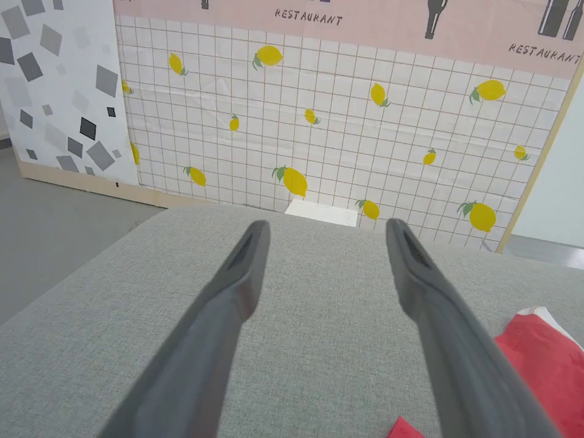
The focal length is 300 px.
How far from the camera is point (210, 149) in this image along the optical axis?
0.984 metres

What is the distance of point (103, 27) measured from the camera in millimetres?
863

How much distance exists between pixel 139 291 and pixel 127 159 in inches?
36.42

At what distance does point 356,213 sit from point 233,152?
17.20 inches

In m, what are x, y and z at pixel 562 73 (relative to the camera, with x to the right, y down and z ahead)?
(0.661, -0.357, 0.652)

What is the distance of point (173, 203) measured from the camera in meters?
1.117

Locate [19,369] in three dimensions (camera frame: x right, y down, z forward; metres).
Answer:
(-0.206, 0.114, 0.234)

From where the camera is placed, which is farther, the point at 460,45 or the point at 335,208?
the point at 335,208

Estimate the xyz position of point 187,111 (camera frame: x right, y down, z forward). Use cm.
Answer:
(-32.3, -33.3, 93.6)

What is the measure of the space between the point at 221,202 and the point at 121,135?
0.394 metres

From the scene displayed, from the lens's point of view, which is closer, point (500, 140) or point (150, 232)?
point (150, 232)

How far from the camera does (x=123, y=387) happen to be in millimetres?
223

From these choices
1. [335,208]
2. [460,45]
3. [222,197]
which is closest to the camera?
[460,45]

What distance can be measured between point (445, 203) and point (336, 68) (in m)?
0.506

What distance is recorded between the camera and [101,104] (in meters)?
0.990

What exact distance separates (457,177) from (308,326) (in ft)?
2.484

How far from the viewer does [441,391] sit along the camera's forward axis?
2.84 inches

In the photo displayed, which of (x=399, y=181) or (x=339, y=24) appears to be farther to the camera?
(x=399, y=181)

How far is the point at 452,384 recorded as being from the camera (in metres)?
0.068

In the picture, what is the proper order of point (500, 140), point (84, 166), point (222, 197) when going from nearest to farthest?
1. point (500, 140)
2. point (222, 197)
3. point (84, 166)

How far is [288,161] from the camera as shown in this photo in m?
0.938

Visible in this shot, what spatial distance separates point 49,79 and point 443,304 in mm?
1323

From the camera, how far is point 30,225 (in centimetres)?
101.2
